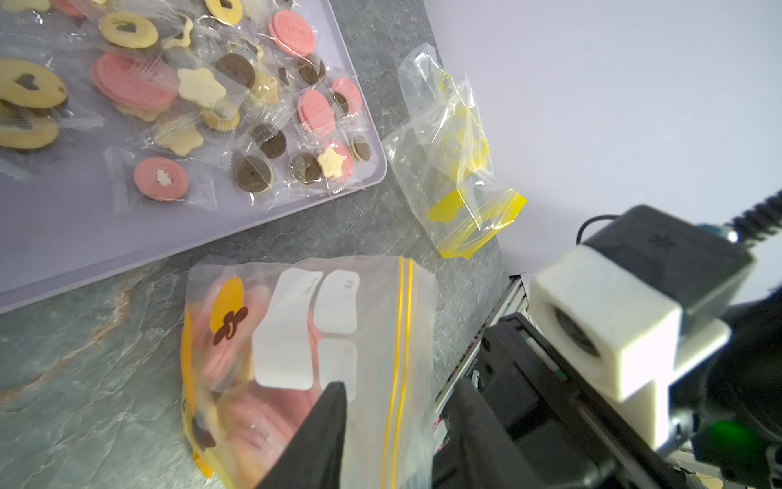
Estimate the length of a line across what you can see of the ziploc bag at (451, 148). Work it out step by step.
Real size ≈ 13.0 cm
Edges: (396, 175), (483, 133)
Apparent size = √((483 - 396)² + (175 - 133)²) = 97 px
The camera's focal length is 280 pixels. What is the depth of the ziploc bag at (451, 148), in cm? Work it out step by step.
Depth = focal length · real size / apparent size = 280 · 13.0 / 97 = 37.5 cm
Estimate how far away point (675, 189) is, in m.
0.480
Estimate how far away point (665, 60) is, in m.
0.443
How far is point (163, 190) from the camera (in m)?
0.200
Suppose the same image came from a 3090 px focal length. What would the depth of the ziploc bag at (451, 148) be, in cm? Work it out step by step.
Depth = focal length · real size / apparent size = 3090 · 13.0 / 97 = 414.1 cm
